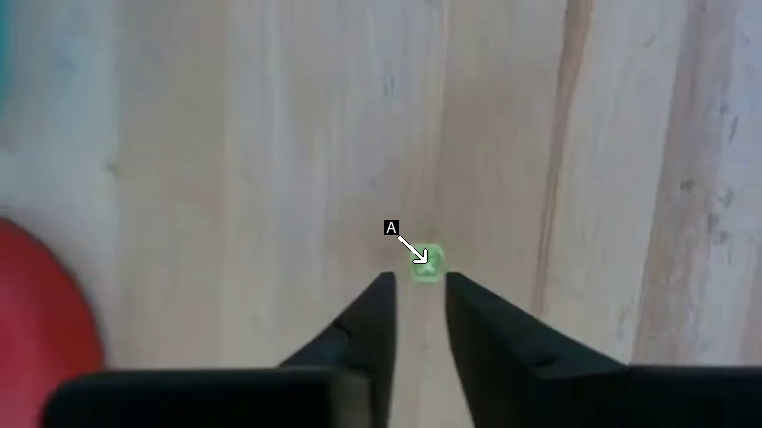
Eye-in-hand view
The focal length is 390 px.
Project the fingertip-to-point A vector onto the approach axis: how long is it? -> Approximately 55 mm.
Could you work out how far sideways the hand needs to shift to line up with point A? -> Approximately 8 mm right.
